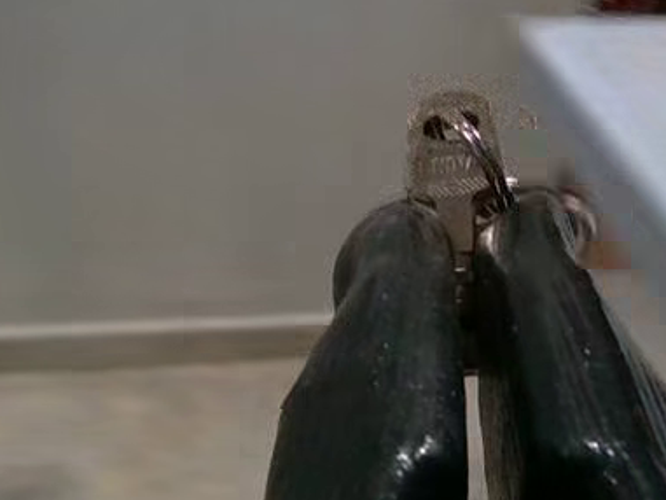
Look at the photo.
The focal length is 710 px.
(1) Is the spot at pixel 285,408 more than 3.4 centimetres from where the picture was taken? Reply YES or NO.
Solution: YES.
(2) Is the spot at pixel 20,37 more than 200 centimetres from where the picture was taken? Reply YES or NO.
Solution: NO.
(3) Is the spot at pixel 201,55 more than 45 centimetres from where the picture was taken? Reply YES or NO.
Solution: YES.
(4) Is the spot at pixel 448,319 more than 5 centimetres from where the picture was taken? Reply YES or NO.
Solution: YES.
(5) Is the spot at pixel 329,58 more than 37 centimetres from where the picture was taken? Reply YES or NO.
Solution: YES.
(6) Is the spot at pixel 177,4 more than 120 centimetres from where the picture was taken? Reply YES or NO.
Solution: NO.
